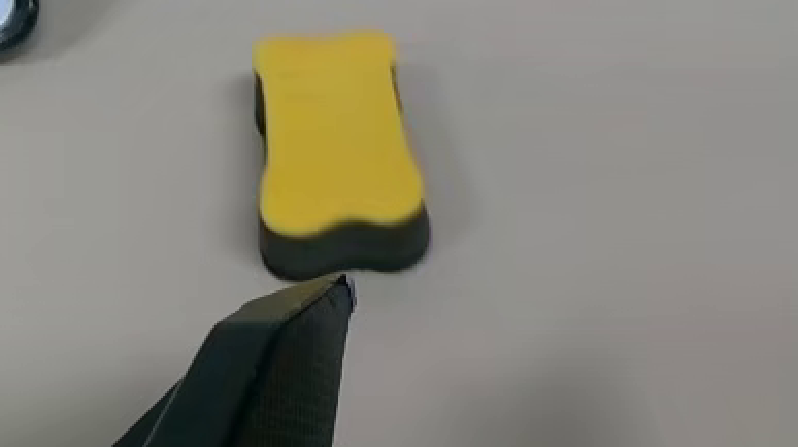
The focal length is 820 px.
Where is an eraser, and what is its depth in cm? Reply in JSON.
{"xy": [335, 155], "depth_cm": 17.8}
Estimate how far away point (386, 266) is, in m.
0.177
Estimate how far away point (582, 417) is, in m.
0.153
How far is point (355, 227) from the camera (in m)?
0.169
